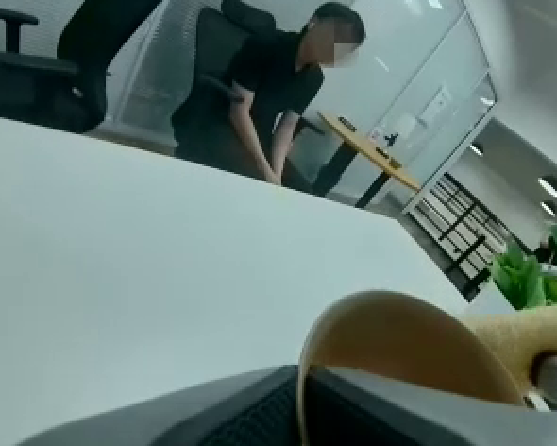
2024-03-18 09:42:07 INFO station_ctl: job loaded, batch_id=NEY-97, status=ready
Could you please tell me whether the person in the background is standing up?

No, the person is sitting down.

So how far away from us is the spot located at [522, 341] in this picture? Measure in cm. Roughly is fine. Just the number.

11

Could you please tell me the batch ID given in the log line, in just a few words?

Batch ID NEY-97

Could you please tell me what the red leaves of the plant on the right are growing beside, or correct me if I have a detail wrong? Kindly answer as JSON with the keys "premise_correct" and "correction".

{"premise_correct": false, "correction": "The leaves of the plant on the right are green, not red."}

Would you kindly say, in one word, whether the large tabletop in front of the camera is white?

Yes

